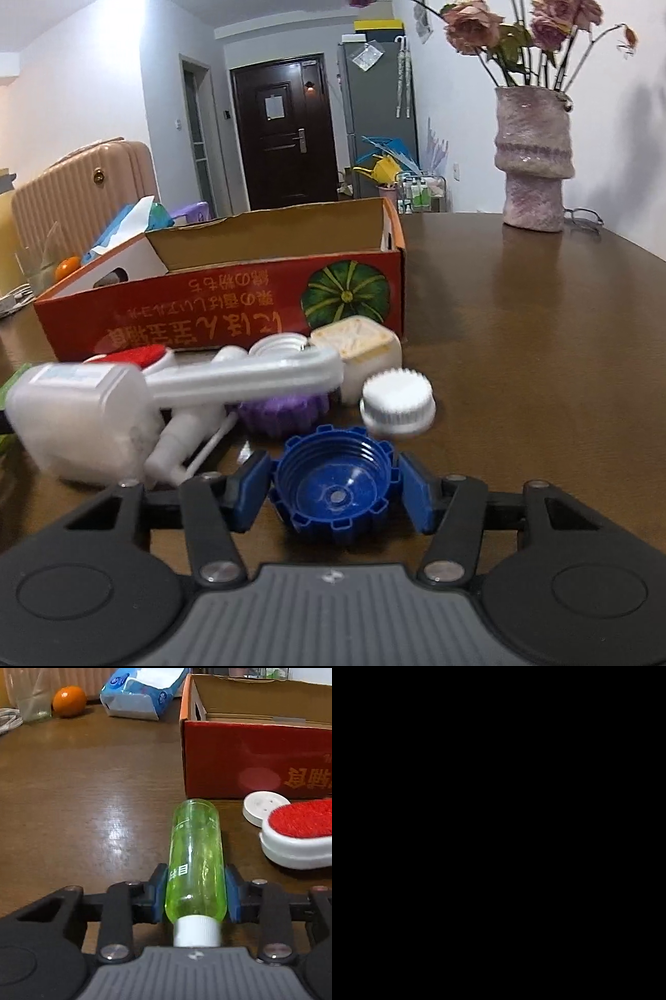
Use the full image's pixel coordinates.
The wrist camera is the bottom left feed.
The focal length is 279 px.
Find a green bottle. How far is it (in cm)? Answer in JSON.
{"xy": [197, 852], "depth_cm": 14.2}
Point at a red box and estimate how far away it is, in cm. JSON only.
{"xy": [310, 772], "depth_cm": 22.9}
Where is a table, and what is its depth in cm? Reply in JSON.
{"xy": [50, 792], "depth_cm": 25.5}
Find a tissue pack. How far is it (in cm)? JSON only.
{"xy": [145, 683], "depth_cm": 36.4}
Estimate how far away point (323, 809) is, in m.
0.18
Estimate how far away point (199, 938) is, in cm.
10.2
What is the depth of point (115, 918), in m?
0.08
